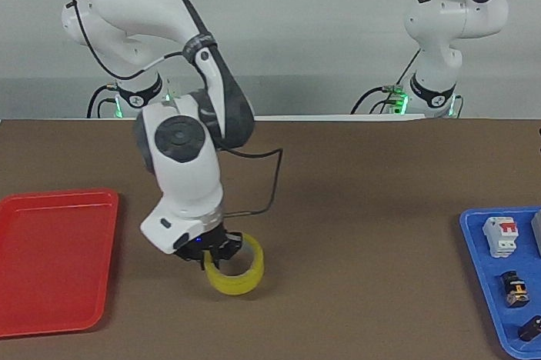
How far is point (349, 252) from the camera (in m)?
1.013
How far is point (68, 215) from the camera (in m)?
1.050
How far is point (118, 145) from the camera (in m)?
1.183
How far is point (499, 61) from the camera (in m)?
1.896
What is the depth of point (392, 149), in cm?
119.4
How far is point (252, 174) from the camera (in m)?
1.140
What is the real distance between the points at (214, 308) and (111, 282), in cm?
21.7
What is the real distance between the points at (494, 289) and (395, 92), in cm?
71.9
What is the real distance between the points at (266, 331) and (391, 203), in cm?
42.0
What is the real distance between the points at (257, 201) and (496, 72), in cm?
136.8
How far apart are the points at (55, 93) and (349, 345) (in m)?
1.653
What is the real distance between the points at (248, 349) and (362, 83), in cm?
137.7
